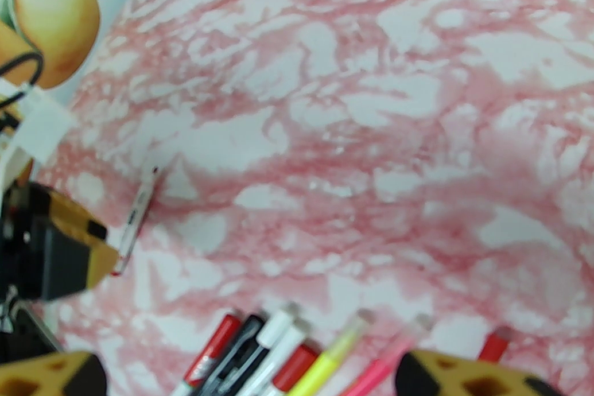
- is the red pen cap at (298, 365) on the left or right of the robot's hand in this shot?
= right
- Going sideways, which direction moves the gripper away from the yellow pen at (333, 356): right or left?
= left
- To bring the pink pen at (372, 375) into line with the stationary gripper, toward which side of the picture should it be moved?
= left
